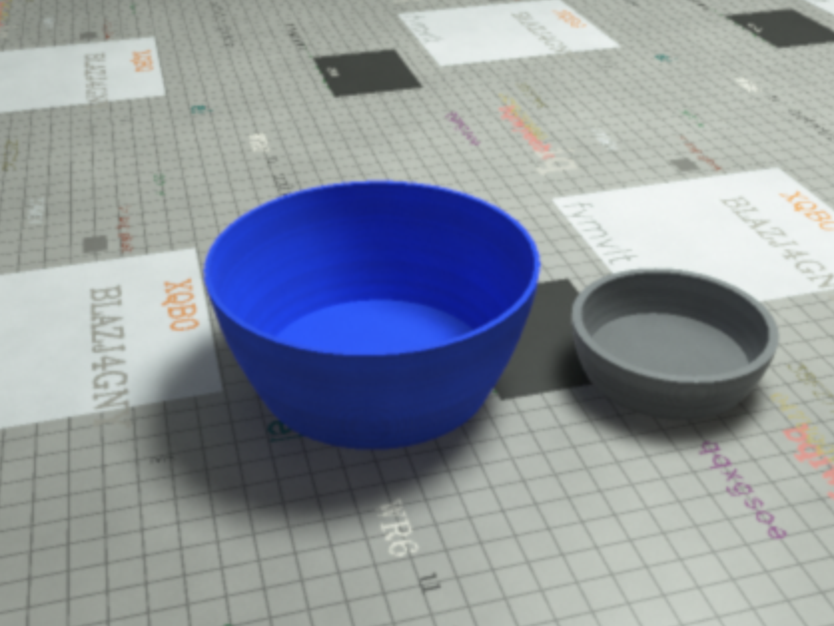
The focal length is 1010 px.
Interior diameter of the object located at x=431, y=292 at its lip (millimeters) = 103
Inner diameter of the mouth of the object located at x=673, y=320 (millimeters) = 62
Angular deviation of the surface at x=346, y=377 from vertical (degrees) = 10
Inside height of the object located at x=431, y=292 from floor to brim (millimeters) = 43
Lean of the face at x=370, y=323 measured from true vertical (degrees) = 90
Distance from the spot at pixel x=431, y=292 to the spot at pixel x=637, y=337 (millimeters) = 76
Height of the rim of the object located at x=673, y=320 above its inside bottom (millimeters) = 16
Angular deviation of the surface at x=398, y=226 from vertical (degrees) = 14
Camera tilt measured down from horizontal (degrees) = 34
